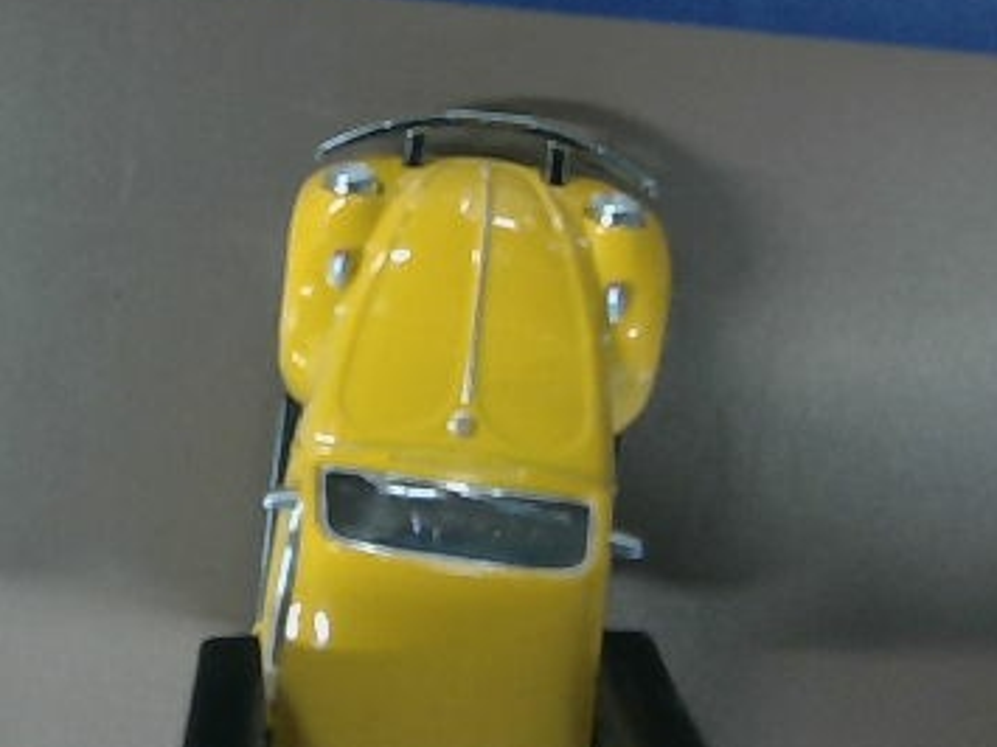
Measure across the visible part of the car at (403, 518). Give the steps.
True size ≈ 4.0 cm
Opposite edges: (264, 506), (611, 536)
Apparent size = √((611 − 264)² + (536 − 506)²) = 348 px
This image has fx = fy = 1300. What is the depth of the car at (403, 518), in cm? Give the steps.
Depth = focal length × true size / apparent size = 1300 × 4.0 / 348 = 14.9 cm
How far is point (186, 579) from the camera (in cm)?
18.8
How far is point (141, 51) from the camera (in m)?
0.182
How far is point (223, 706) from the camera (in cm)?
14.0
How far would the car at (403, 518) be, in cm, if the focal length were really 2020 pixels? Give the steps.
Depth = focal length × true size / apparent size = 2020 × 4.0 / 348 = 23.2 cm
